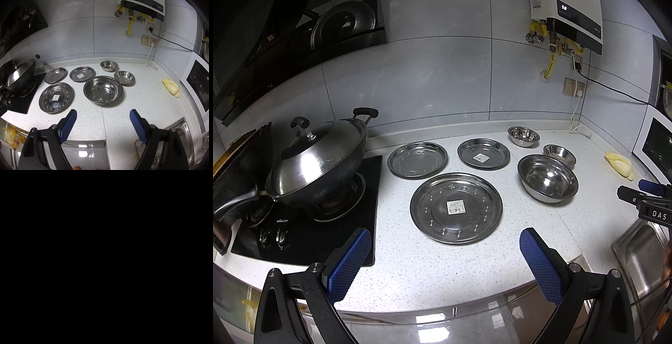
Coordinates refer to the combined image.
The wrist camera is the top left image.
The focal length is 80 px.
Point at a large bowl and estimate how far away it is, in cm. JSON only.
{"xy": [103, 90], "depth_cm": 42.8}
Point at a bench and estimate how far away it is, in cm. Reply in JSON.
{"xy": [117, 115], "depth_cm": 32.4}
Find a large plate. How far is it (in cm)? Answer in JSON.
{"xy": [56, 98], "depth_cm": 37.9}
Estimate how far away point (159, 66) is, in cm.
58.8
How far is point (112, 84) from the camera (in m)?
0.422
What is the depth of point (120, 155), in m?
0.202
